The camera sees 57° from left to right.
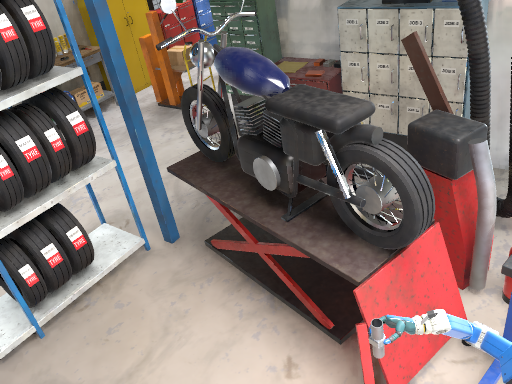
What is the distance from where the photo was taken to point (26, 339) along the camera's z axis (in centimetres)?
339.5

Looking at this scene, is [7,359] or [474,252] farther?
[7,359]

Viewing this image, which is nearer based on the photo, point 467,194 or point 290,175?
point 290,175

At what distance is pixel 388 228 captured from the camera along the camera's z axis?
2.480 metres

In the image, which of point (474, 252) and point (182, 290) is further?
point (182, 290)

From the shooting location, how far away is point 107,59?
322.2 cm

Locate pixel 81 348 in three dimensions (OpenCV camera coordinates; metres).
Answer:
(-1.196, 1.072, 3.243)

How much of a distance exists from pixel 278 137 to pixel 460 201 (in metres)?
1.186

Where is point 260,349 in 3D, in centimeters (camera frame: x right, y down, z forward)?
(2.9, 99.9, 300.3)

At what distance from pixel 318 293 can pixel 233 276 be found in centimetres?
69.8

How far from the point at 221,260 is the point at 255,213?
3.035 feet

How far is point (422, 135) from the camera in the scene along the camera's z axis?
2.863m

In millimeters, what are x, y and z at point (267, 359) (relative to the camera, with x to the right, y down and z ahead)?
(71, 1038, 2932)

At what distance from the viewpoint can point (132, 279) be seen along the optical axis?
12.338 ft

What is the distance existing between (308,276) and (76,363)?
5.505ft

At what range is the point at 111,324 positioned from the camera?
3387mm

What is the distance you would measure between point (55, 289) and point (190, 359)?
3.899ft

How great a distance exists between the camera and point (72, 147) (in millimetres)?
3271

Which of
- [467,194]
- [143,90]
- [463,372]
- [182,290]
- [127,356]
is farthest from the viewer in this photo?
[143,90]

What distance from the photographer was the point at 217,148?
11.679 feet

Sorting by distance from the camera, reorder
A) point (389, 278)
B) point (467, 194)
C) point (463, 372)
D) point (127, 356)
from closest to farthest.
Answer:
point (389, 278), point (463, 372), point (467, 194), point (127, 356)

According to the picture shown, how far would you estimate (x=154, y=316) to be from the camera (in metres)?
3.387

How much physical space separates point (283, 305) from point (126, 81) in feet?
6.269
